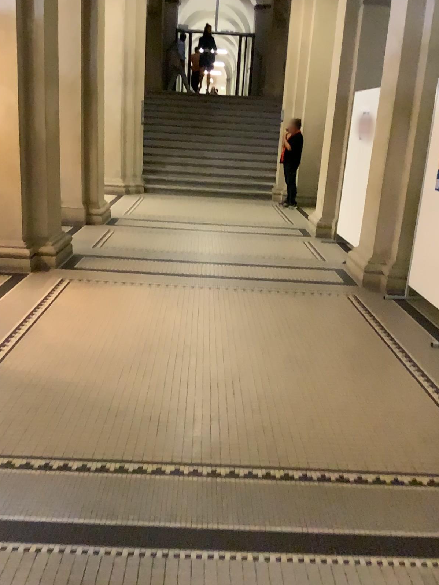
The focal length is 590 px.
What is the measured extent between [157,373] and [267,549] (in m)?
1.54

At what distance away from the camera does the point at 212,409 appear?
3.10 m

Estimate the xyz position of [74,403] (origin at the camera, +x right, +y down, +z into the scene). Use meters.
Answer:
(-0.75, 0.58, 3.05)

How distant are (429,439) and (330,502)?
79 centimetres

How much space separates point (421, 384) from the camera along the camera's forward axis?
11.6 ft

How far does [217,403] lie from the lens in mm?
3158

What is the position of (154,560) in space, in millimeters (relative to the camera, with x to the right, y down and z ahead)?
(-221, 913, 2013)

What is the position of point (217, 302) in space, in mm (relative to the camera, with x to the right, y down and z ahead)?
(-14, 81, 4860)

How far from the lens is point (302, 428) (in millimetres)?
2952

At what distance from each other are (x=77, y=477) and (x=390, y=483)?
4.34 feet

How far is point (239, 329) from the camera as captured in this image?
4.28 metres

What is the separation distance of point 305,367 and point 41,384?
5.19ft

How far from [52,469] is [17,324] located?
6.01ft

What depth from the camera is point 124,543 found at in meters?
2.07

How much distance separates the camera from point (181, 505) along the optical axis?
2309 millimetres

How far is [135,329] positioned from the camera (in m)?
4.15

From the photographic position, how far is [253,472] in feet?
8.41
